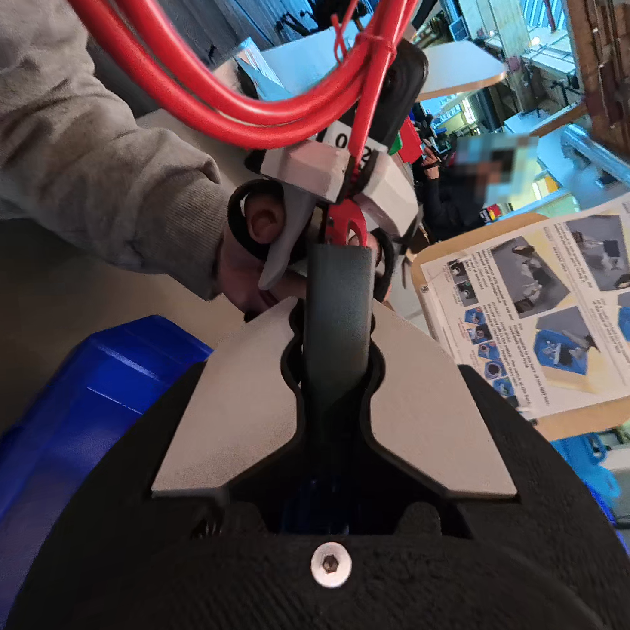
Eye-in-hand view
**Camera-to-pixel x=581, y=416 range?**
Pixel x=581, y=416 sits about 45.7 cm away.

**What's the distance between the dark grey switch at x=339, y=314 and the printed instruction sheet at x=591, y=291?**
roughly 57.0 cm

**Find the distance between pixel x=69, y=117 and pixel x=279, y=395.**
roughly 25.6 cm

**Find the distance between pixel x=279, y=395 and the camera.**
That's 8.4 cm.

